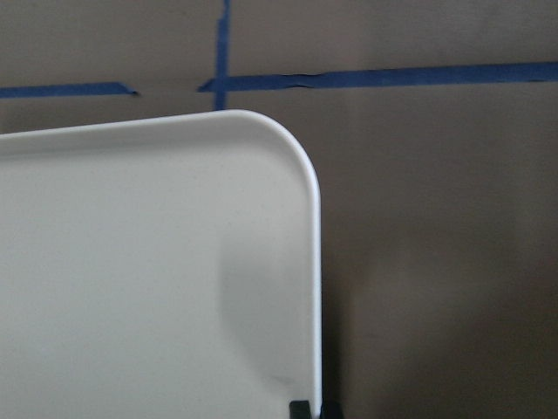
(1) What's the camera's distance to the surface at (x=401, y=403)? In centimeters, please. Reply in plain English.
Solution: That's 24.1 centimetres.
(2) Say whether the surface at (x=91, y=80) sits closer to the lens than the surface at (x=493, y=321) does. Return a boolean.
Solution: false
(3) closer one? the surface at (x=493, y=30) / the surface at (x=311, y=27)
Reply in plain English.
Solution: I'd say the surface at (x=493, y=30).
